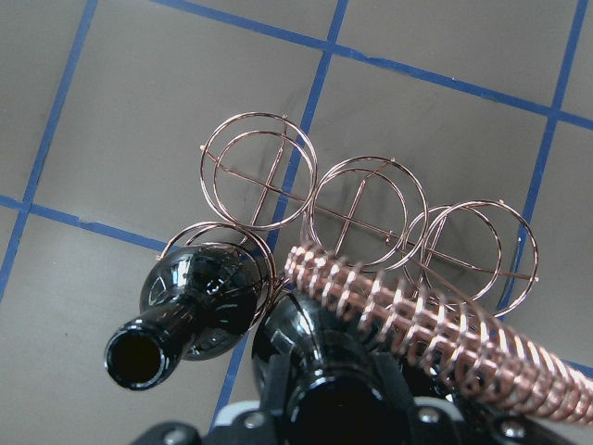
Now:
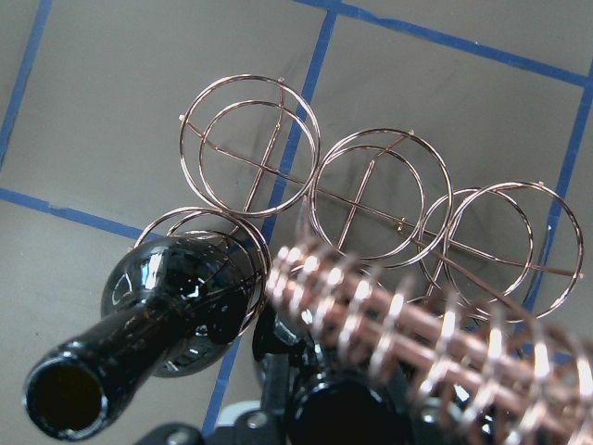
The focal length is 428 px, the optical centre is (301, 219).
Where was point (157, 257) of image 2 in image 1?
[185, 262]
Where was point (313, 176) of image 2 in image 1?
[311, 195]
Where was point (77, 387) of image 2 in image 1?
[142, 351]
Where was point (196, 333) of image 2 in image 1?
[217, 323]
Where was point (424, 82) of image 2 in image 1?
[408, 112]
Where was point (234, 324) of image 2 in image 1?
[245, 320]
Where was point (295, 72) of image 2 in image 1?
[295, 104]
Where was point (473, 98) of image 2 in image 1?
[451, 126]
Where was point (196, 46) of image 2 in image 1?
[209, 82]
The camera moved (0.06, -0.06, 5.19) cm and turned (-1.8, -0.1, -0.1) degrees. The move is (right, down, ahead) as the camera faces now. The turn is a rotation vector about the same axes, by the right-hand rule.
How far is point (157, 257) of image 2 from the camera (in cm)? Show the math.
Match in image 1: (185, 262)
Lens distortion: small
With the camera's turn undone = (185, 262) rotated by (1.8, 0.1, 0.1) degrees = (186, 248)
Disparity in x = 186 − 157 = 29 px
Pixels from centre = 186 − 301 = -115 px
Depth = (focal length × move right − pixels from centre × move ahead) ÷ disparity = (428 × 0.06 − (-115) × 5.19) ÷ 29 = (25.68 − (-596.85)) ÷ 29 = 622.53 ÷ 29 = 21.5 cm
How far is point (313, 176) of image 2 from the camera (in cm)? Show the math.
Match in image 1: (311, 195)
Lens distortion: small
With the camera's turn undone = (311, 195) rotated by (1.8, 0.1, 0.1) degrees = (312, 182)
Disparity in y = 182 − 176 = 6 px, too small to triangulate
Estimated depth ≈ 28.7 cm
